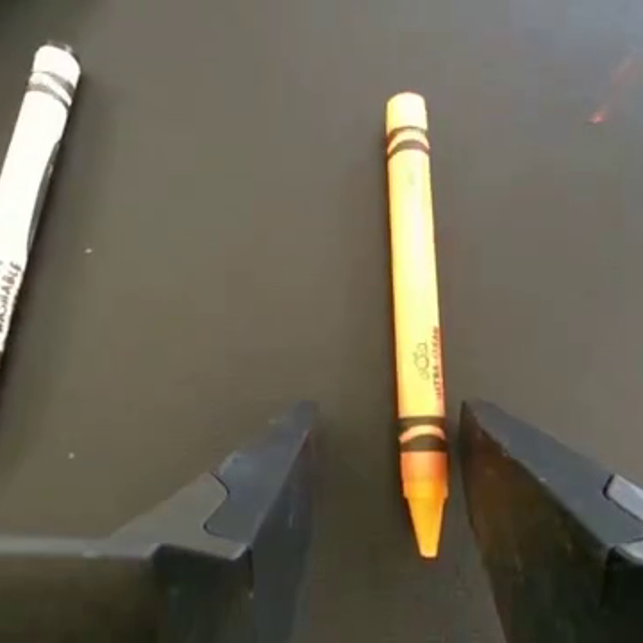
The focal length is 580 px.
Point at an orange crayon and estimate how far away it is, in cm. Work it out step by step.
Pixel: (413, 322)
Edge pixels: (404, 93), (428, 557)
Size in the image = sqrt((428 - 404)^2 + (557 - 93)^2) = 465 px
True size ≈ 9.4 cm
Depth = focal length * true size / size in the image = 580 * 9.4 / 465 = 11.7 cm
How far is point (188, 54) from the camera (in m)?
0.13
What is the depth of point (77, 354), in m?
0.11
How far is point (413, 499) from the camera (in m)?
0.10
